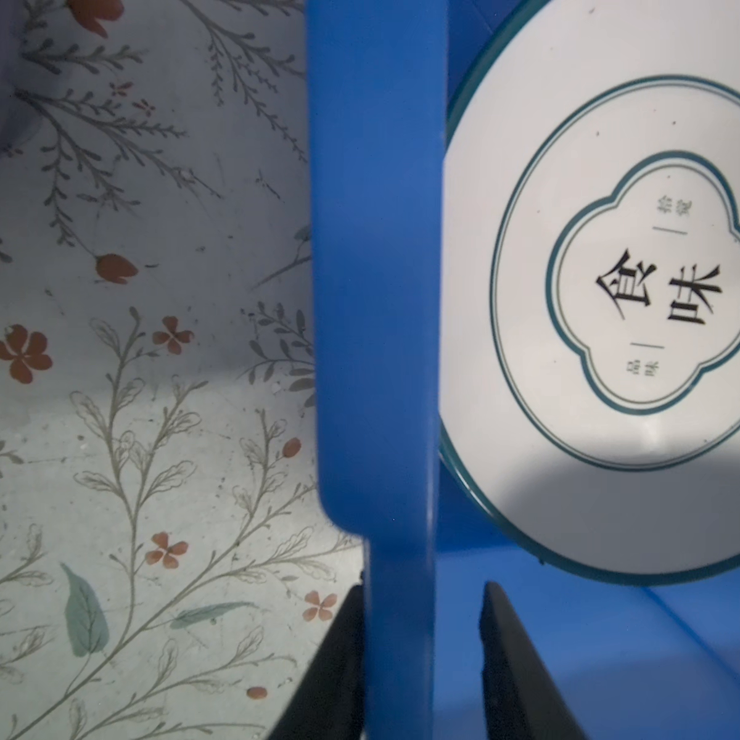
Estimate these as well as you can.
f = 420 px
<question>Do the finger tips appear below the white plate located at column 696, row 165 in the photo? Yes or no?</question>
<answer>yes</answer>
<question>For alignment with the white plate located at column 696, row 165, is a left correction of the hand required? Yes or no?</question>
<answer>no</answer>
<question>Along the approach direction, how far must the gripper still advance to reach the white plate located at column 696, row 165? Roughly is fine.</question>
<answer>approx. 0.10 m</answer>
